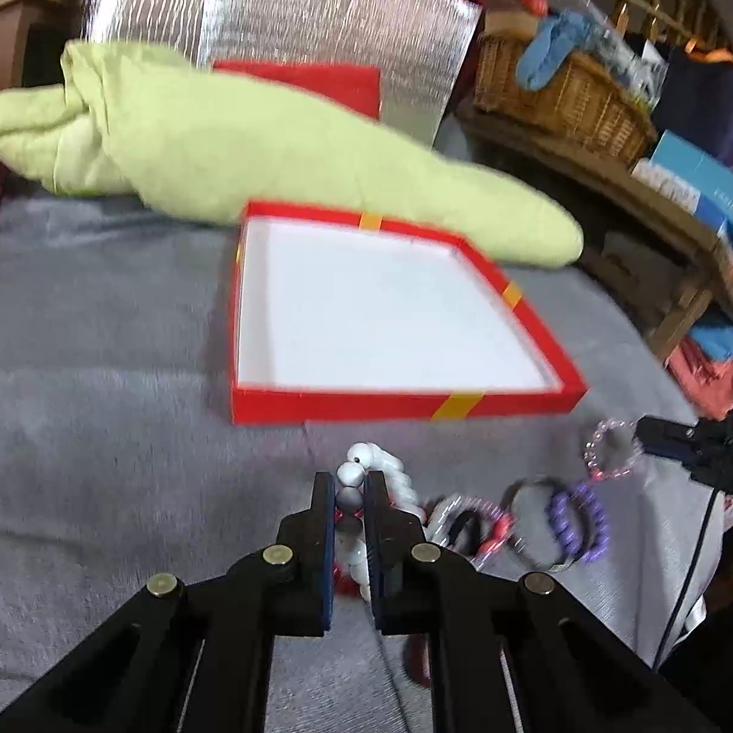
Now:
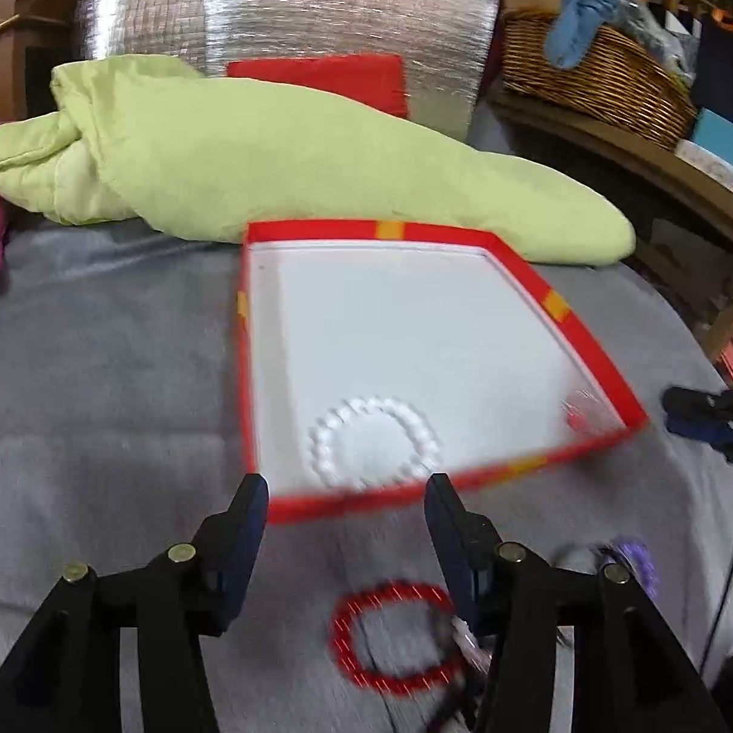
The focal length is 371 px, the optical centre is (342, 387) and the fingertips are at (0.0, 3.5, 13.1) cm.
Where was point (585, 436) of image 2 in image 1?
[529, 390]
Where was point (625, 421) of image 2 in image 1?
[568, 387]
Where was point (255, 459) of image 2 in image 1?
[236, 382]
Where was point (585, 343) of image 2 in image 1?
[535, 326]
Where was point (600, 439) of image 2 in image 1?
[544, 391]
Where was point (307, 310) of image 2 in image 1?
[291, 277]
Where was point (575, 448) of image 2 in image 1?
[519, 396]
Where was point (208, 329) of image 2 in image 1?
[197, 289]
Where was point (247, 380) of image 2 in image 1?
[237, 321]
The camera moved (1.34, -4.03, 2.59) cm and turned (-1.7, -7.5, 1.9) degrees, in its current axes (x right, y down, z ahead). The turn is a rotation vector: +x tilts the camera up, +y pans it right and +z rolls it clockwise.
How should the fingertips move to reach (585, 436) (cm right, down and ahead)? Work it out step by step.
Same point in image 1: (529, 390)
Lens distortion: too large to triangulate
Depth by eye ≈ 21.4 cm
Right of the camera ≈ 16.7 cm
Down from the camera ≈ 3.4 cm
From the fingertips = (right, down, depth) - fingertips = (16.7, 3.4, 21.4) - (0.0, 3.5, 13.1) = (16.7, -0.1, 8.3) cm
Is that point where the fingertips would close? no
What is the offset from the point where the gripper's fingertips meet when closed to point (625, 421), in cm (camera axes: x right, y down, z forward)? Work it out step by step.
Same point in image 1: (568, 387)
Lens distortion: too large to triangulate
Depth by eye ≈ 21.6 cm
Right of the camera ≈ 21.0 cm
Down from the camera ≈ 2.6 cm
From the fingertips = (right, down, depth) - fingertips = (21.0, 2.6, 21.6) - (0.0, 3.5, 13.1) = (21.0, -0.9, 8.5) cm
Is that point where the fingertips would close? no
